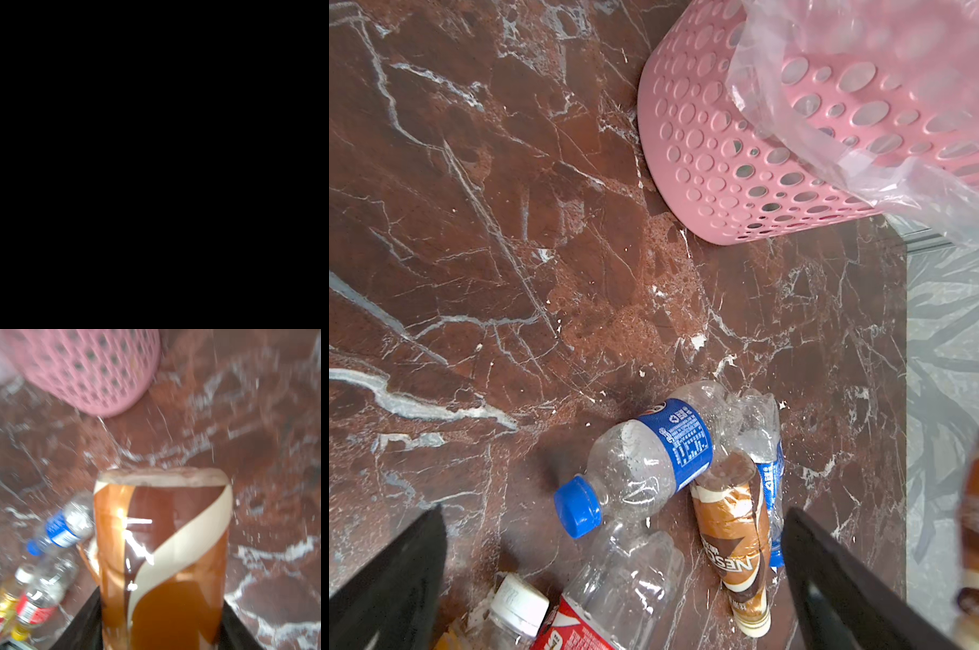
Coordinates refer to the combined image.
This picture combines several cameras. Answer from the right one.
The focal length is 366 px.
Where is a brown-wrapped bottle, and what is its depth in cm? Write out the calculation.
Position in the image: (730, 528)
Opposite edges: (706, 553), (769, 539)
Size in pixels = √((769 - 706)² + (553 - 539)²) = 65 px
Physical size ≈ 5.2 cm
Depth = focal length × physical size / size in pixels = 366 × 5.2 / 65 = 29.3 cm
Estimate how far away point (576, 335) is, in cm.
27.9
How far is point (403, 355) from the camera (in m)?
0.21
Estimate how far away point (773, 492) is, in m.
0.33
